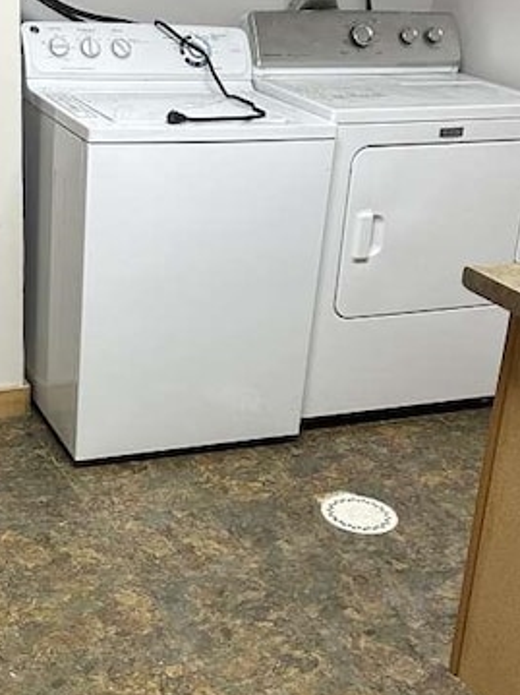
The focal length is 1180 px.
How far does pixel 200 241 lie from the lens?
115 inches

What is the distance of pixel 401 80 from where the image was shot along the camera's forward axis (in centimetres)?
360

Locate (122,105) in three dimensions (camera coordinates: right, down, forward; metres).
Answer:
(-0.35, -0.61, 2.98)

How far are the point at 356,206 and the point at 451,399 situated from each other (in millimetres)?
728

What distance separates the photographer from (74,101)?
2.96 metres

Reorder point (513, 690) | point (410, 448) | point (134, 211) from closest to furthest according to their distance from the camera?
point (513, 690), point (134, 211), point (410, 448)

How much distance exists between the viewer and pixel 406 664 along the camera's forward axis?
2.34 meters

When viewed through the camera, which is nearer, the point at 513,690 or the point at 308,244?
the point at 513,690

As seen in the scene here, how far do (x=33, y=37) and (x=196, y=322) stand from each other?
873 mm

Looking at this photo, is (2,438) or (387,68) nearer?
(2,438)

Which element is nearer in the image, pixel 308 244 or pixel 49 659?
pixel 49 659

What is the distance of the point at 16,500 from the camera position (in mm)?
2805

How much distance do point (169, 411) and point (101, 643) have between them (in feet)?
2.83

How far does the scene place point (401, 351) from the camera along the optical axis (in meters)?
3.38

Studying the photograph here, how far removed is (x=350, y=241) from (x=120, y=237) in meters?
0.67

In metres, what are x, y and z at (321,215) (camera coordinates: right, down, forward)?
(0.16, -0.34, 3.08)

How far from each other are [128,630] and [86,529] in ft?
1.35

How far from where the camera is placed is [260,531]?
2.78 metres

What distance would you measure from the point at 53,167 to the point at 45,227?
0.58ft

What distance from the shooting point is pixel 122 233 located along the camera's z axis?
281 cm

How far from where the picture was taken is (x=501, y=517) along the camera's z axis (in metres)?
1.98

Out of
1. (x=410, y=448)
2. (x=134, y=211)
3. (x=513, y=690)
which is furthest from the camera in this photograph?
(x=410, y=448)

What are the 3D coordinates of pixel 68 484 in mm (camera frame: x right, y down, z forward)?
(-476, 341, 2907)
